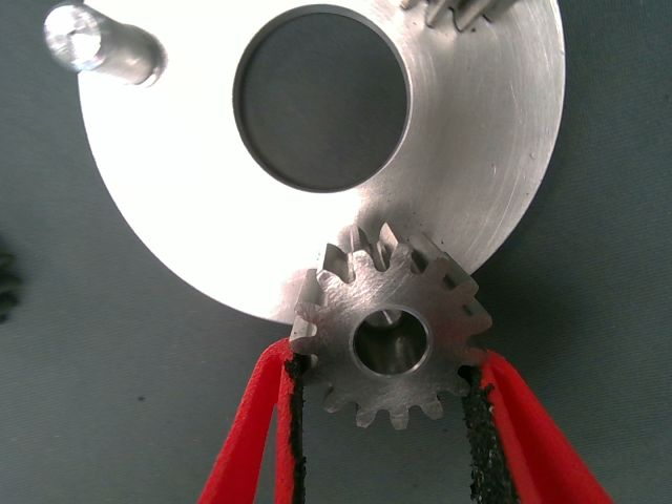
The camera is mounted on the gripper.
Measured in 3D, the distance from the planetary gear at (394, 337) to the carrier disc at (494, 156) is 5.7 cm.
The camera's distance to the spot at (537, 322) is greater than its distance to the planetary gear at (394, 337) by 4.1 cm.
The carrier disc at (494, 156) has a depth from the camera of 11.0 cm.
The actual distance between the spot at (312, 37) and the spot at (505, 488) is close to 11.1 cm.
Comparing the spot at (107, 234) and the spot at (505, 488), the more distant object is the spot at (107, 234).
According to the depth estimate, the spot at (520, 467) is 6.6 cm from the camera.
